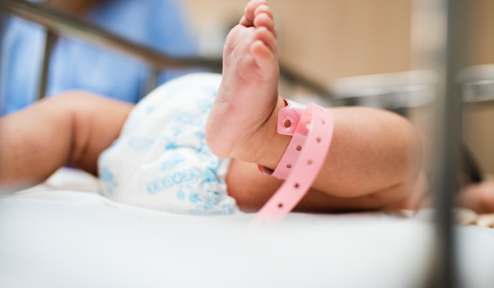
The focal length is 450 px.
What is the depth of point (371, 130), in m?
0.251
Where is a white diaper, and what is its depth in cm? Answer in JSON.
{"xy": [169, 152], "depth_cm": 28.9}
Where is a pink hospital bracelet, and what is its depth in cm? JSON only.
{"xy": [298, 159], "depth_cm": 20.3}
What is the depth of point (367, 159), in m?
0.245
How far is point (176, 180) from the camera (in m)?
0.270
